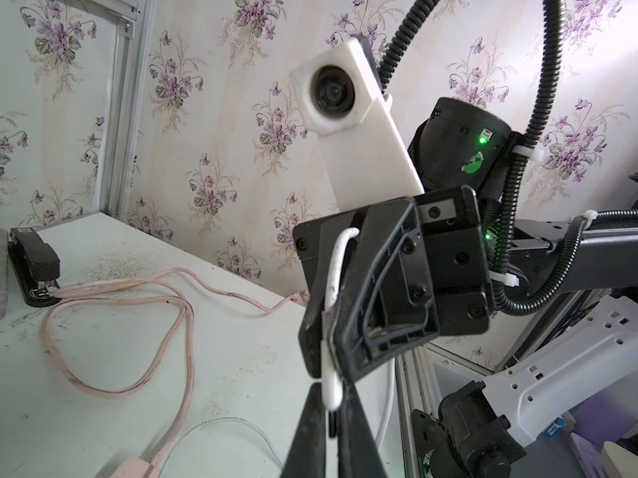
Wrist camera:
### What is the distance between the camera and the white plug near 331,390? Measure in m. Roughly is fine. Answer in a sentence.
The distance between the lens and the white plug near 331,390 is 0.08 meters.

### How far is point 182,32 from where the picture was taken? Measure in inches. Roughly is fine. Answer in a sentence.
The range from the camera to point 182,32 is 23 inches.

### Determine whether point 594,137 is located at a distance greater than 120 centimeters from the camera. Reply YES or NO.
NO.

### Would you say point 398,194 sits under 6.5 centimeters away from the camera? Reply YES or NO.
NO.

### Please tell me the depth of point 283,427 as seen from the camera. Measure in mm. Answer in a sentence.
The depth of point 283,427 is 392 millimeters.

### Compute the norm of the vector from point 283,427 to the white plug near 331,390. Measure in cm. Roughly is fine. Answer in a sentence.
From point 283,427 to the white plug near 331,390 it is 37 centimeters.

